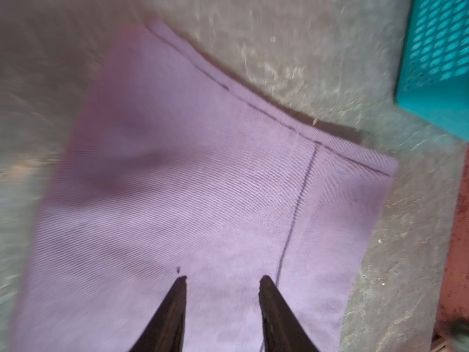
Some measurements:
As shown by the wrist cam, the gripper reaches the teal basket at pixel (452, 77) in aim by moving up.
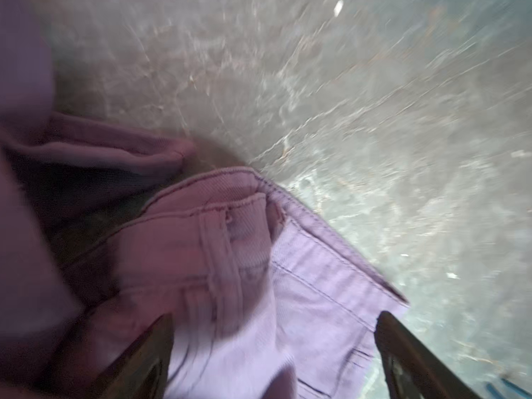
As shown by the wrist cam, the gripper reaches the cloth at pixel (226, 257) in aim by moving up.
